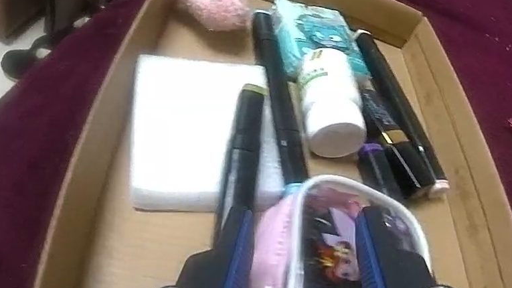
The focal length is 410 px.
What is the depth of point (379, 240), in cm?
9.8
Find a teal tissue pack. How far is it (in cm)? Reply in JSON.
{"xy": [317, 35], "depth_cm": 27.2}
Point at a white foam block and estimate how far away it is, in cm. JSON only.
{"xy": [190, 128], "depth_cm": 18.6}
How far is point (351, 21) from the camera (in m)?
0.338
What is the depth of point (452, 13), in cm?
46.3
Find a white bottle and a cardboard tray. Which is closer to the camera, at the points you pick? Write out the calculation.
White bottle: at (332, 98), depth: about 21.4 cm
Cardboard tray: at (468, 122), depth: about 25.4 cm
Depths: 21.4 < 25.4
Closer: white bottle
